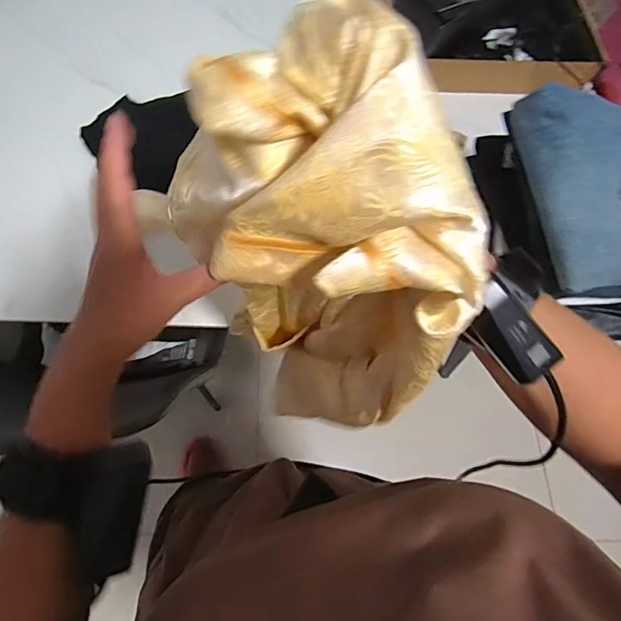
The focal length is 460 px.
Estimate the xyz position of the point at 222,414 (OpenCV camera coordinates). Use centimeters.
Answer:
(-25.8, 27.9, 132.9)

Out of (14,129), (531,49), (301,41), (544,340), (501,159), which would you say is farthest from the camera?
(531,49)

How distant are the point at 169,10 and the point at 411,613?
37.64 inches

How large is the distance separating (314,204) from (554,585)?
214 millimetres

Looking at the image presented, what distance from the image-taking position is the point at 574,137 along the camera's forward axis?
1.637ft

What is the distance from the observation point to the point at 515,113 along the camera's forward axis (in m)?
0.538

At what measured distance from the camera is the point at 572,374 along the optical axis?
338 mm

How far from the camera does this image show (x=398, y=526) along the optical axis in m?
0.296

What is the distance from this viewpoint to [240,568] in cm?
29.3

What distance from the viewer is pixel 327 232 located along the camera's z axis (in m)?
0.246

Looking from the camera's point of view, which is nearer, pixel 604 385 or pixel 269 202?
pixel 269 202

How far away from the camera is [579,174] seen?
1.649 feet

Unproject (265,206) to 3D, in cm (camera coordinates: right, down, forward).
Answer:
(-2.5, -5.7, 23.7)

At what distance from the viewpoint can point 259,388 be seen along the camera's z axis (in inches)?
51.39

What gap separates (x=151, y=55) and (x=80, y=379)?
2.380 feet

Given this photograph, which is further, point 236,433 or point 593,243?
point 236,433

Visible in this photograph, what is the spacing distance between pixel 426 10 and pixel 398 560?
27.46 inches

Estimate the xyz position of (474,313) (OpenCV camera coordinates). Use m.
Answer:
(0.096, -0.002, 0.290)

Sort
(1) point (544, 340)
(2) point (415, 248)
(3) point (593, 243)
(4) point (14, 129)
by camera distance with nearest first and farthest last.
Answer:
1. (2) point (415, 248)
2. (1) point (544, 340)
3. (3) point (593, 243)
4. (4) point (14, 129)

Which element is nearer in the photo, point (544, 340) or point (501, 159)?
point (544, 340)

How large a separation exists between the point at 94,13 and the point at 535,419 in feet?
3.144

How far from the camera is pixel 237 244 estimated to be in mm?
266

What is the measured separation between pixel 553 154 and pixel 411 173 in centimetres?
37.3
